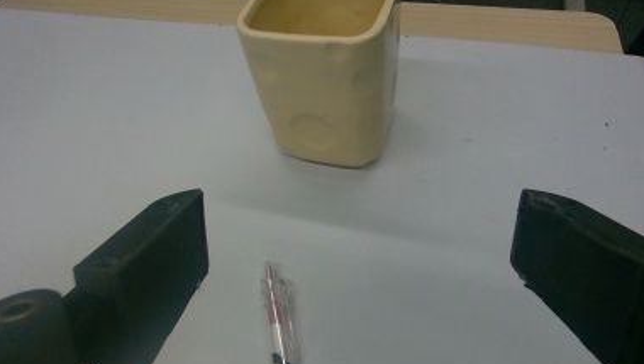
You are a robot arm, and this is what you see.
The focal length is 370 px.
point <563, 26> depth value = 371 millimeters
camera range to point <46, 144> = 331 millimeters
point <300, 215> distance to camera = 257 millimeters
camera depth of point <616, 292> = 66 millimeters
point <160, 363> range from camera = 210 millimeters
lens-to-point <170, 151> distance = 308 millimeters
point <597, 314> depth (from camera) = 70 millimeters
